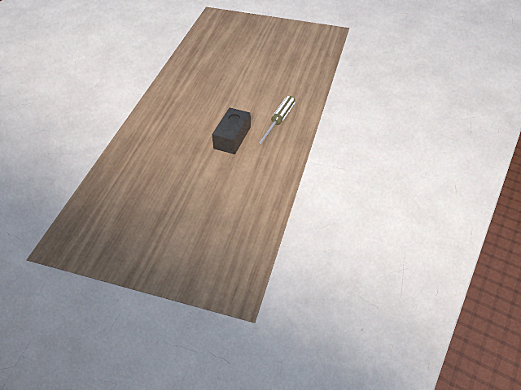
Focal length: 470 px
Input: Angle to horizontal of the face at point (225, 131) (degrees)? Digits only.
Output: 0
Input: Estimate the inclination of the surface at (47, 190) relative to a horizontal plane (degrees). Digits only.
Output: 0
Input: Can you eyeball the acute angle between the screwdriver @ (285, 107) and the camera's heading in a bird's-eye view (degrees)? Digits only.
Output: 27
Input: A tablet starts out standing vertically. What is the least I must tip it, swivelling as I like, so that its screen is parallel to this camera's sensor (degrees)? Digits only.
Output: 50
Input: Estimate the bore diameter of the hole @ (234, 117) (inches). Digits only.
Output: 0.7
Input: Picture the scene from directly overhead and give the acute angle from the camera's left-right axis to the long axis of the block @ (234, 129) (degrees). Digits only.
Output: 69
